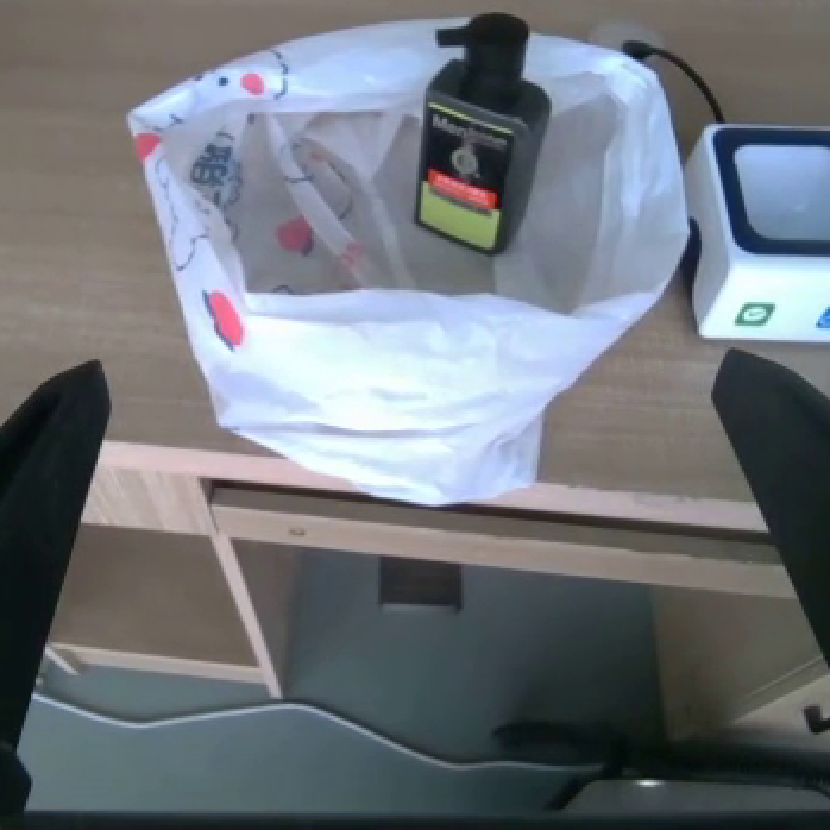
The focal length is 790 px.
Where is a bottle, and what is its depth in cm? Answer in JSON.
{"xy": [486, 105], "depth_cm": 41.1}
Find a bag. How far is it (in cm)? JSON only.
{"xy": [391, 346], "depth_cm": 34.1}
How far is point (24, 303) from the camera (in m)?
0.47
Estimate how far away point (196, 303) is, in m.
0.37
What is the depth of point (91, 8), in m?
0.65
